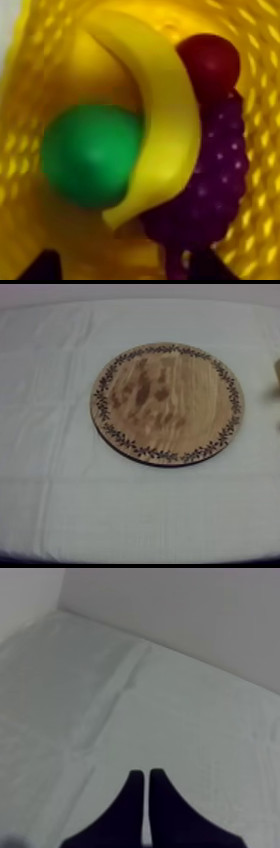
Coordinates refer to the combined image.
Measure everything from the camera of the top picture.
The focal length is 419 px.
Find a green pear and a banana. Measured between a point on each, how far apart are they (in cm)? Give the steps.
Green pear: pixel (85, 158), depth ~ 22.2 cm
Banana: pixel (158, 106), depth ~ 22.6 cm
Gap across the image ~ 4.8 cm
Depth gap = 22.6 - 22.2 = 0.4 cm
Distance = sqrt(gap across the image**2 + depth gap**2) = sqrt(4.8**2 + 0.4**2) = 4.8 cm
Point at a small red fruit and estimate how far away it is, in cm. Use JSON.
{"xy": [209, 62], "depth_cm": 25.2}
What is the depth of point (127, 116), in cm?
23.1
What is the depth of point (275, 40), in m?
0.258
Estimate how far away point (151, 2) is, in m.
0.277
